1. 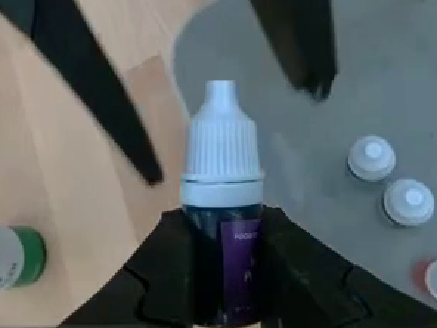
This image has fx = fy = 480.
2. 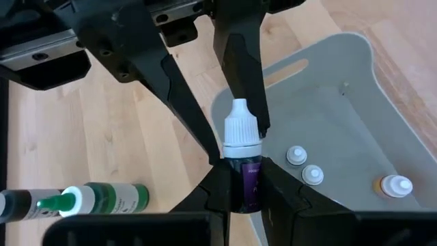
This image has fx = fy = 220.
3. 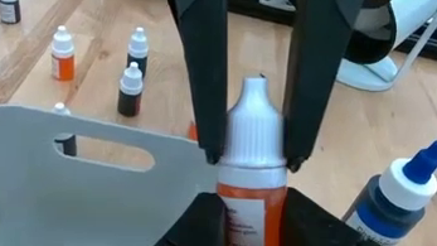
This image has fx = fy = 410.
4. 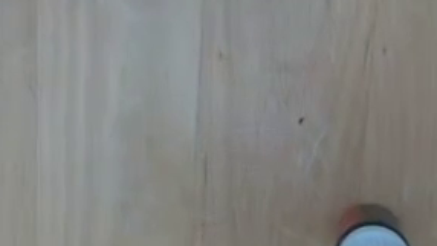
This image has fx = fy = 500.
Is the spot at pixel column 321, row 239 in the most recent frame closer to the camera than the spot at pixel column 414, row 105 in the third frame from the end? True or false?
True.
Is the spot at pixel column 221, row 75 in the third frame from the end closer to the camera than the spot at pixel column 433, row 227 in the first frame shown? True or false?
False.
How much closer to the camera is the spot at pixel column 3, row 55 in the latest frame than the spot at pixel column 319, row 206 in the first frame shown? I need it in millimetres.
76
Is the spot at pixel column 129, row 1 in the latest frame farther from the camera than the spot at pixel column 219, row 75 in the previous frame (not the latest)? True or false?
True.
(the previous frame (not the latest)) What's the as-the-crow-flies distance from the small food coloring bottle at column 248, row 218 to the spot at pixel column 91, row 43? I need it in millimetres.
360
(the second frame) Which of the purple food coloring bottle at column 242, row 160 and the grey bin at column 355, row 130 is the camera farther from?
grey bin
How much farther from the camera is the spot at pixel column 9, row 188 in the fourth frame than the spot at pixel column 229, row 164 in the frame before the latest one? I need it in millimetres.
63
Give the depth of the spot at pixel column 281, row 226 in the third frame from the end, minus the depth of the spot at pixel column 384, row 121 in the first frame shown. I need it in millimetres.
-159
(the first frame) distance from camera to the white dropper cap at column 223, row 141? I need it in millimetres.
97
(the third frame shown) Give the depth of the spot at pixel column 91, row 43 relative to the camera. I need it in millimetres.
410
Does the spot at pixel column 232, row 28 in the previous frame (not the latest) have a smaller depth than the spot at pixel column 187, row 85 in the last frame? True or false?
False.
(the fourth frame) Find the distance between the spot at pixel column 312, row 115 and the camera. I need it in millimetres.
135
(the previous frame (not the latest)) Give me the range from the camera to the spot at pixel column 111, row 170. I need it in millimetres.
236
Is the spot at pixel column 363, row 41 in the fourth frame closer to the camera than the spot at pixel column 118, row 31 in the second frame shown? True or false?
False.
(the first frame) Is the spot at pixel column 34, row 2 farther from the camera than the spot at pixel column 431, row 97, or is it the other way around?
spot at pixel column 431, row 97
